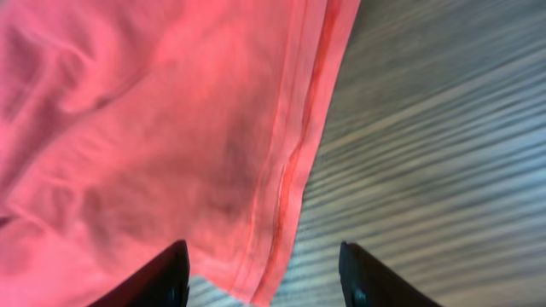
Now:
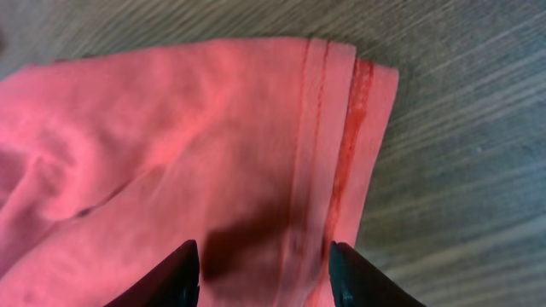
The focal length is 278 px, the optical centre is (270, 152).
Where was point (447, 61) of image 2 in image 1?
out of view
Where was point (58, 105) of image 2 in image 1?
out of view
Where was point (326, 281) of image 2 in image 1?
[304, 144]
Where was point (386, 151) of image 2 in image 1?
[352, 44]
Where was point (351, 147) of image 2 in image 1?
[327, 39]
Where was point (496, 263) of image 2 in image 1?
[418, 123]
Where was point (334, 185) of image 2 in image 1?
[313, 69]
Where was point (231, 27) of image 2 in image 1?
out of view
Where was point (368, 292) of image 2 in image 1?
on the gripper
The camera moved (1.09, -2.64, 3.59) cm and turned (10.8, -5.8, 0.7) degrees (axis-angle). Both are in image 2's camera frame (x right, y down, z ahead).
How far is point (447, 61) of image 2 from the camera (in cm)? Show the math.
In image 1: out of view, so can't triangulate
Depth by eye ≈ 8.8 cm
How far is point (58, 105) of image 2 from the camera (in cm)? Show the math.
In image 1: out of view, so can't triangulate
Depth by eye ≈ 11.2 cm
